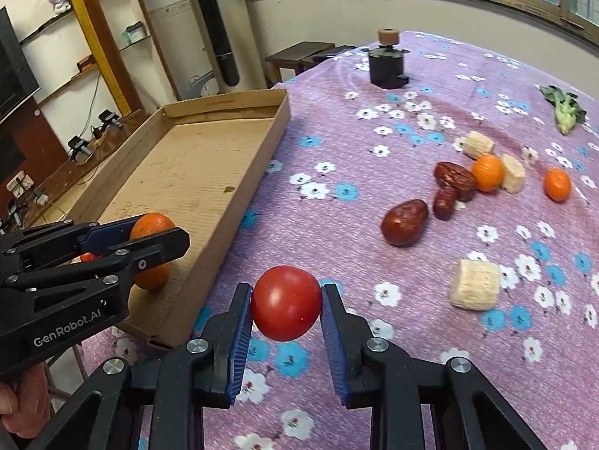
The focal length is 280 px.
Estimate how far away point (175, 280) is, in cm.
21.5
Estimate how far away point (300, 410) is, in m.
0.141
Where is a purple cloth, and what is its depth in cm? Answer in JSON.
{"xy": [368, 134], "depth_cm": 31.3}
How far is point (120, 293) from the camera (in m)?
0.100
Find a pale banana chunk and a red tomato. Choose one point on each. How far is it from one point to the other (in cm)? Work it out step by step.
Pale banana chunk: at (475, 284), depth ≈ 14.7 cm
Red tomato: at (286, 297), depth ≈ 10.7 cm
Offset across the image ≈ 12.1 cm
Depth offset = 14.7 − 10.7 = 4.0 cm
Straight-line distance = √(offset across the image² + depth offset²) = √(12.1² + 4.0²) = 12.7 cm
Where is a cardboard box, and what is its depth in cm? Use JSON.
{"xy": [193, 164], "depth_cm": 31.6}
